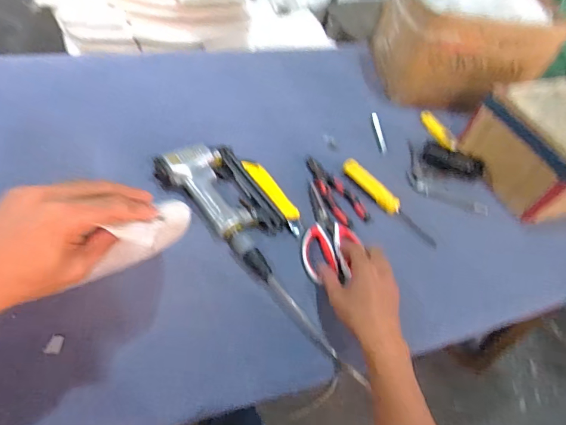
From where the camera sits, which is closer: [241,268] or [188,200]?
[241,268]

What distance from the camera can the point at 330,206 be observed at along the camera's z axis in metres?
0.604

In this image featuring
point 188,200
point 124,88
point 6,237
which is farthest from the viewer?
point 124,88

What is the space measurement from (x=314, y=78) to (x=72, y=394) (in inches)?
27.03

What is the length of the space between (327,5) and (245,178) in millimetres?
1821

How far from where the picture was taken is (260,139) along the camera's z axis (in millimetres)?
710

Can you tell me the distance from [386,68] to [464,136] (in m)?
0.240

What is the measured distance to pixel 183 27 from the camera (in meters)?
1.224

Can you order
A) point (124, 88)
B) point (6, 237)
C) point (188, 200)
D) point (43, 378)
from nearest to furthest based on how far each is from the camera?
point (6, 237) < point (43, 378) < point (188, 200) < point (124, 88)

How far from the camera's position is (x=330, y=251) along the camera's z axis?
54.5 cm

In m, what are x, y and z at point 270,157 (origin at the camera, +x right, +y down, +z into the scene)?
(-0.025, -0.101, 0.681)

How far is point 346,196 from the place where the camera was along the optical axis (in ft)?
2.024

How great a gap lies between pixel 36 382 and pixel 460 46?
87.4 cm

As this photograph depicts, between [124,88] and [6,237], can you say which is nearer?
[6,237]

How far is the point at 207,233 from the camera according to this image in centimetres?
54.4

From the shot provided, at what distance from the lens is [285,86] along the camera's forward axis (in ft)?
2.555

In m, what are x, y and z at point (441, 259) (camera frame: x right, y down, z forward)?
(0.250, 0.074, 0.605)

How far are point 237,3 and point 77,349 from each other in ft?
3.797

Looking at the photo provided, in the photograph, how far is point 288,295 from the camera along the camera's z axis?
491mm

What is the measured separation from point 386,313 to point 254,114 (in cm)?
48.0

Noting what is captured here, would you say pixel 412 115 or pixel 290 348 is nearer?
pixel 290 348

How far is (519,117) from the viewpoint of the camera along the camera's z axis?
25.80 inches

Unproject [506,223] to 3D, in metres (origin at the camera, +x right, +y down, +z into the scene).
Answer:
(0.375, 0.019, 0.654)
